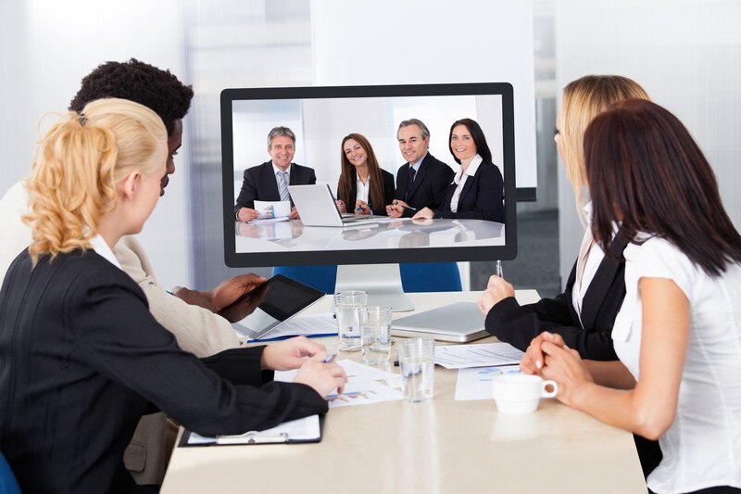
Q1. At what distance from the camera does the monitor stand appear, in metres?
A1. 3.01

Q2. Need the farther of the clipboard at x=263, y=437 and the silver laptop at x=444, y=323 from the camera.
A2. silver laptop

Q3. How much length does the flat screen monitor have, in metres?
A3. 0.63

